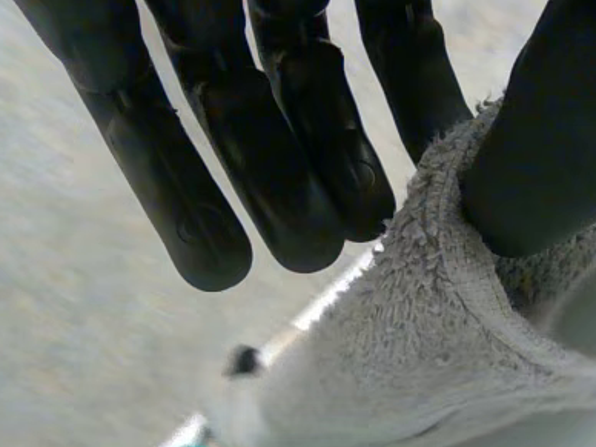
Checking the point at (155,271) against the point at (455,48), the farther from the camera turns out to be the point at (455,48).
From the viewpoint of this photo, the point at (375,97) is 0.810 m away.
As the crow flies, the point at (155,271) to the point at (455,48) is 0.508 m.
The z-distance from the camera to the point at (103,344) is 0.700 m.
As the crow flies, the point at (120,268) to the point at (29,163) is 0.141 m.
